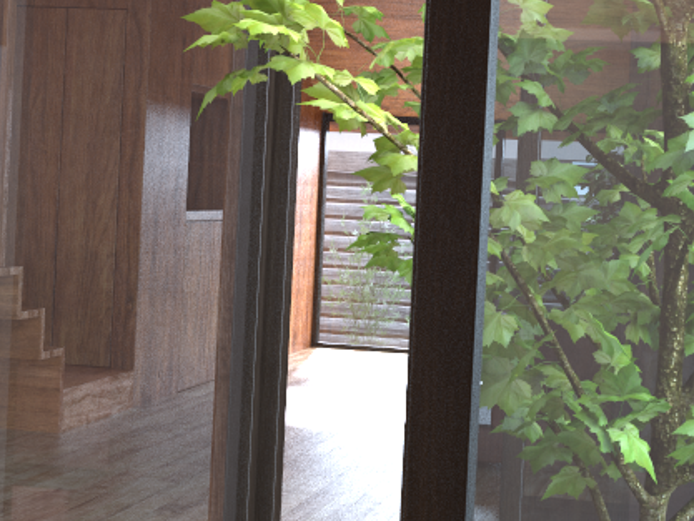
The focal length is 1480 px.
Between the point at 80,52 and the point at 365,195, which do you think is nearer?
the point at 80,52

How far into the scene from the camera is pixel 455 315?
108 centimetres

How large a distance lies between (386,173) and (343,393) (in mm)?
5964

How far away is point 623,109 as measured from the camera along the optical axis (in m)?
1.06

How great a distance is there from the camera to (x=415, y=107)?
2253 mm

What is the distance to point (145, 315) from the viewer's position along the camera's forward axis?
2.70 metres

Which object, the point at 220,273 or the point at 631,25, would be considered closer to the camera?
the point at 631,25

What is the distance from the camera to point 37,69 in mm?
2232

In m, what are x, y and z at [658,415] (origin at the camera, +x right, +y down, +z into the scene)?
(0.23, 0.11, 1.06)

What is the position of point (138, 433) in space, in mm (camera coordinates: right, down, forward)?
(-373, 311, 2709)

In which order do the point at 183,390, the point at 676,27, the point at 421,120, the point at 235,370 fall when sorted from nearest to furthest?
the point at 676,27, the point at 421,120, the point at 183,390, the point at 235,370

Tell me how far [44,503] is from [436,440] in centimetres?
140

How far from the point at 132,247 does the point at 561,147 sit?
5.39ft

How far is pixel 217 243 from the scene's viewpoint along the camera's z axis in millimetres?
3047

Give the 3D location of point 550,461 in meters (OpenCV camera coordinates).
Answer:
(0.15, 0.15, 1.08)

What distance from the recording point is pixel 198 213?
293 centimetres

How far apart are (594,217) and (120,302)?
163 centimetres

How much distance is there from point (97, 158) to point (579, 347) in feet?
4.99

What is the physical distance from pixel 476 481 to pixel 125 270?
1.59 m

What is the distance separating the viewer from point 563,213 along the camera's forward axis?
107cm

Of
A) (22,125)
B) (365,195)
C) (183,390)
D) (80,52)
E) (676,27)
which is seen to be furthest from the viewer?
(365,195)

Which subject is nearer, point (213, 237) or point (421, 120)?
point (421, 120)

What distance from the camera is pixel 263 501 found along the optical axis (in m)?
3.30
